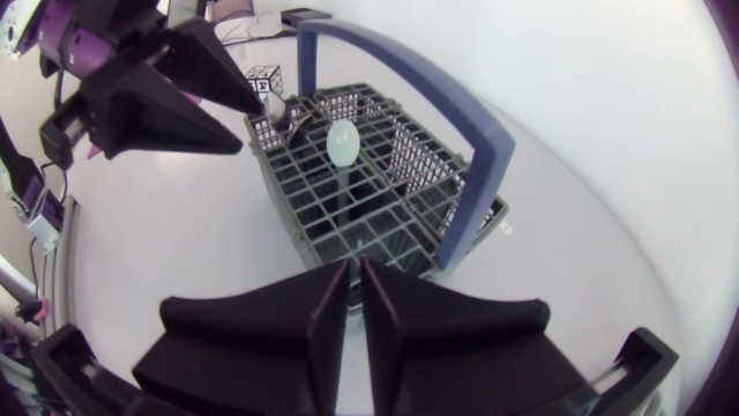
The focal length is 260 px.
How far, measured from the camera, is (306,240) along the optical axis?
14.9 cm

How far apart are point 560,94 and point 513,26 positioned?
0.17 metres

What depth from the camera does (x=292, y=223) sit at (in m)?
0.16

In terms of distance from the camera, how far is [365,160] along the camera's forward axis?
200mm

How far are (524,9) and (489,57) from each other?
5.96 inches

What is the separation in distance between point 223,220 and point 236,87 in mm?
202

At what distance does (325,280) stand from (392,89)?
0.52 meters

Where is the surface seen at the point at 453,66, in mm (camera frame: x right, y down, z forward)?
(238, -323, 576)

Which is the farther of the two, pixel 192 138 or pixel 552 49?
pixel 552 49

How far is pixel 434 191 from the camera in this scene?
0.647 ft

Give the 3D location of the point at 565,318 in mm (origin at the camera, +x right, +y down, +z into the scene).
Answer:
(259, 155, 226)

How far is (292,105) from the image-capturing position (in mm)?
252

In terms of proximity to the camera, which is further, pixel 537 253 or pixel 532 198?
pixel 532 198

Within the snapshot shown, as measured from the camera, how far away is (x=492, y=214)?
0.601 ft

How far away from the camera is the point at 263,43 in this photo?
0.73 m

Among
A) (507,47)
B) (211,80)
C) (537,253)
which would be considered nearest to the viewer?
(211,80)

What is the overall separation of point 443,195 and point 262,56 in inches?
27.40

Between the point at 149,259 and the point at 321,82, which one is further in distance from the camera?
the point at 321,82

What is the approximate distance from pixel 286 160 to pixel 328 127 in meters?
0.05

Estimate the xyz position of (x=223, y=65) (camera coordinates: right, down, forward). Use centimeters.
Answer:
(-8.9, -8.5, 14.0)

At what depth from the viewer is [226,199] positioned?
32.2cm

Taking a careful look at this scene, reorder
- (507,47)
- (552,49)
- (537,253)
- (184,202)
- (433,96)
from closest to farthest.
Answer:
(433,96) → (537,253) → (184,202) → (552,49) → (507,47)

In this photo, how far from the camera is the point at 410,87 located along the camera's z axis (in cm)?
53.8
